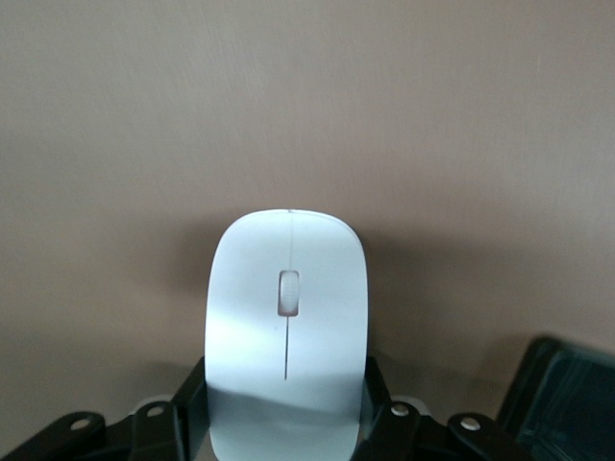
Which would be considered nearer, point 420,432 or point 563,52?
point 420,432

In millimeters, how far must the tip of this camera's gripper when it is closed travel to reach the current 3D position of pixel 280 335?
47

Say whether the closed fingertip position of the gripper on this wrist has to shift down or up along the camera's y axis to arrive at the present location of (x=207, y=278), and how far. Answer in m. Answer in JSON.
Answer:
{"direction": "up", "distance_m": 0.044}

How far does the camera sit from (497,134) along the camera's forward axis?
150 millimetres

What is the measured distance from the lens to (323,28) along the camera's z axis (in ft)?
0.458

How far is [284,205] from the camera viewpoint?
0.498 feet

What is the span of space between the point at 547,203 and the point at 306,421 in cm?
13.1

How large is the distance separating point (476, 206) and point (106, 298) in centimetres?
16.0

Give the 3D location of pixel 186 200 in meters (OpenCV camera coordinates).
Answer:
(-0.050, -0.014, 0.149)

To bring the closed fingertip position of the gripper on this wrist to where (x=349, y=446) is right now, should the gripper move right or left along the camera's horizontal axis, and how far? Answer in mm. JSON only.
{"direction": "right", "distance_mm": 24}

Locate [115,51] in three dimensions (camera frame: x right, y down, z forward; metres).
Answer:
(-0.073, -0.068, 0.138)

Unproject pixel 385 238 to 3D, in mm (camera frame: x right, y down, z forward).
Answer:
(32, 2, 156)

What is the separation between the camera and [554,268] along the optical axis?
162mm

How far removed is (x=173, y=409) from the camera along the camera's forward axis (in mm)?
115

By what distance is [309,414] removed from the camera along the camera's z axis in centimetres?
12.8

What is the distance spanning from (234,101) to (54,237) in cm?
9.2

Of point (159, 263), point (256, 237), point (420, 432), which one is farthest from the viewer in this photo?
point (159, 263)

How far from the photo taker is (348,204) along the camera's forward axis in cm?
15.3

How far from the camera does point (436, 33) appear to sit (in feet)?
0.464

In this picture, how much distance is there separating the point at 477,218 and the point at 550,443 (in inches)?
4.16

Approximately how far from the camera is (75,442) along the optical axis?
99mm

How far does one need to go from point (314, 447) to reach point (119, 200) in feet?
0.391

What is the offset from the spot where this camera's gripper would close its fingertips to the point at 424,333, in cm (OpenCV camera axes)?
(6.1, -1.8, 0.1)

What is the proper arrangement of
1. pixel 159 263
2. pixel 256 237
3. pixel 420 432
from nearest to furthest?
pixel 420 432 < pixel 256 237 < pixel 159 263

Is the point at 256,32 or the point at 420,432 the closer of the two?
the point at 420,432

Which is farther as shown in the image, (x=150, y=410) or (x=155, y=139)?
(x=155, y=139)

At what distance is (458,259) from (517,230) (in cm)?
2.8
